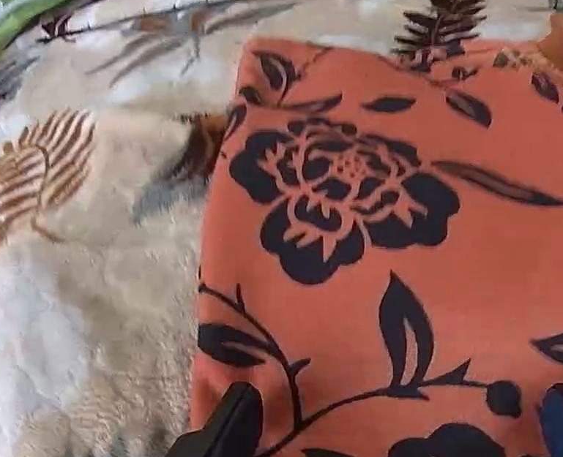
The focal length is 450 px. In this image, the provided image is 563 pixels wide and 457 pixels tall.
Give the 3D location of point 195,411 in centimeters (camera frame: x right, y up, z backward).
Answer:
(-2.8, -5.3, -12.5)

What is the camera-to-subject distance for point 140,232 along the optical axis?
0.677 feet

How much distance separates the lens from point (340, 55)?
212 mm

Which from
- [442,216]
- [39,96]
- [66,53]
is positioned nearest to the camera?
[442,216]

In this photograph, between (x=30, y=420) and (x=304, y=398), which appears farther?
(x=30, y=420)

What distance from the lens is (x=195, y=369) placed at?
133 mm

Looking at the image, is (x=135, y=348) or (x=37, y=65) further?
(x=37, y=65)

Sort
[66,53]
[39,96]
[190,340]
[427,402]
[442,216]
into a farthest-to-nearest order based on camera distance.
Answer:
[66,53]
[39,96]
[190,340]
[442,216]
[427,402]

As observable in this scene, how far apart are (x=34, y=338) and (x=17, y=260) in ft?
0.151

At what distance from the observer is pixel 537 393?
104 millimetres

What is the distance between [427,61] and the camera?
231 millimetres

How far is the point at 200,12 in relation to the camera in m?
0.366

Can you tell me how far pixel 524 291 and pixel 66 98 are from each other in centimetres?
35.7

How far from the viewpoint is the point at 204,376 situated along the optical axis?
130mm

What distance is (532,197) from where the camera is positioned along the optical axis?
0.464 feet

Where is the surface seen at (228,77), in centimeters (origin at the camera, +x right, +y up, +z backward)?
(-3.8, 9.7, -28.2)

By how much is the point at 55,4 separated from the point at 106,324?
0.436 metres

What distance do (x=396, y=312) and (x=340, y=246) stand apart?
30 mm

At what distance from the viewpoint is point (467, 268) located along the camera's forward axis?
0.132 metres

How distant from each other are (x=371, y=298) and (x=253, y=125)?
0.299 ft

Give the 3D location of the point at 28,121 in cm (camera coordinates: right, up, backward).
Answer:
(-22.2, 9.4, -33.5)

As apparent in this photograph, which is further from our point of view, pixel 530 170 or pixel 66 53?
pixel 66 53

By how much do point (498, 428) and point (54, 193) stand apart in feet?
0.852
